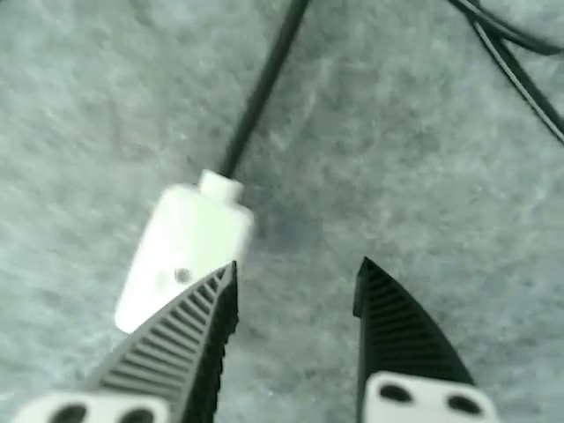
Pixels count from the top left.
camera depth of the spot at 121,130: 11.7 centimeters
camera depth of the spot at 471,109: 10.9 centimeters
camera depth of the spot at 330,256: 12.4 centimeters
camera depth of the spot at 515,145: 11.3 centimeters
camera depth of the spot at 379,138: 11.2 centimeters
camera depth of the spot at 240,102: 11.3 centimeters
